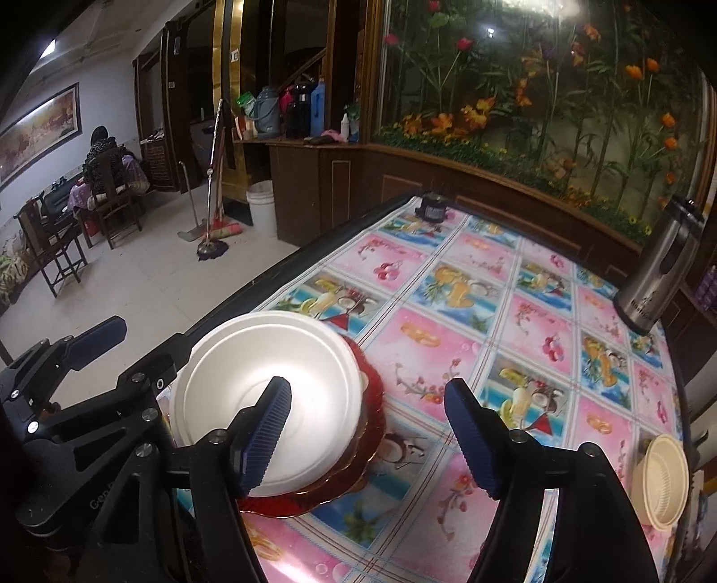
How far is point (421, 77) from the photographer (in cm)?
99.7

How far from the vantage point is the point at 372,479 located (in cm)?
21.9

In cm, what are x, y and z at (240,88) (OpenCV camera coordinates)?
(-88.7, -155.9, 132.5)

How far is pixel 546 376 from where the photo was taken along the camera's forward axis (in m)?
0.306

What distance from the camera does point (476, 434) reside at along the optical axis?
7.9 centimetres

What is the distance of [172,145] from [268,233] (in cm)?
229.4

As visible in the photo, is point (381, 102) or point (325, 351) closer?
point (325, 351)

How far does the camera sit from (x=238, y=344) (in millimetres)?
225

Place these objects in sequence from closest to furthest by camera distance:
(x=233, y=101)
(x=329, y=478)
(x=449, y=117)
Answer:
(x=329, y=478), (x=449, y=117), (x=233, y=101)

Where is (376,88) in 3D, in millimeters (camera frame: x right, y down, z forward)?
(54, -1160, 1107)

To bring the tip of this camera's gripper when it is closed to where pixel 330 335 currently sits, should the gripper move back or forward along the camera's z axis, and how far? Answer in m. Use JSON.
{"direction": "forward", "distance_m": 0.083}

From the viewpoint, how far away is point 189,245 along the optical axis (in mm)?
1848

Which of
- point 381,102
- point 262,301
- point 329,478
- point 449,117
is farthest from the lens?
point 381,102

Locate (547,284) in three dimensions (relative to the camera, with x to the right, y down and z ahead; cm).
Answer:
(35.8, -4.8, 45.8)

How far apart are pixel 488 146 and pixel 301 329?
52.55 inches

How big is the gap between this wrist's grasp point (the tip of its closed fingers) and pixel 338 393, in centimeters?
7.7

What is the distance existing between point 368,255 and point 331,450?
0.365 m

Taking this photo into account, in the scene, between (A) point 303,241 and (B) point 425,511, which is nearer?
(B) point 425,511

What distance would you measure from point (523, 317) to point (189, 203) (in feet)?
10.863

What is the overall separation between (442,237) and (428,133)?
0.962 m

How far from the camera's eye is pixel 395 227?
0.562 metres

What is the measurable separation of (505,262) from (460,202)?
2.914ft

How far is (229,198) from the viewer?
2.077m

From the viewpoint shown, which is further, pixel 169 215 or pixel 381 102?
pixel 169 215

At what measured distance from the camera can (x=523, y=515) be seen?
0.142 feet

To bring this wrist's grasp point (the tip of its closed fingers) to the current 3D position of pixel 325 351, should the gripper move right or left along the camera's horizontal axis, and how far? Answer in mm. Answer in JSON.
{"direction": "left", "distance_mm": 33}

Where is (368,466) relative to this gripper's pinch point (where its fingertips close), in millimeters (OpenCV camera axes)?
(1, 111, 99)
